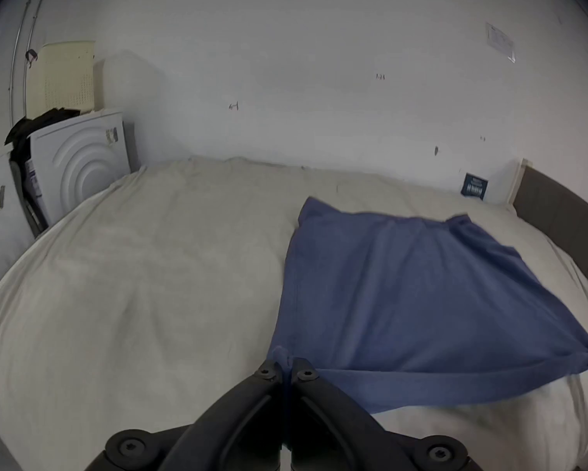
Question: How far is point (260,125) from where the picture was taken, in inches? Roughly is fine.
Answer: 37 in

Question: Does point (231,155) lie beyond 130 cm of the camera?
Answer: no

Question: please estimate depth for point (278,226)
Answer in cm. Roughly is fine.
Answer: 43 cm

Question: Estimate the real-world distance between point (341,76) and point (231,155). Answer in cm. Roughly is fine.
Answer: 63 cm

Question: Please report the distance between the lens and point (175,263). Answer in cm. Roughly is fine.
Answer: 32 cm

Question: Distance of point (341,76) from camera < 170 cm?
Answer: yes

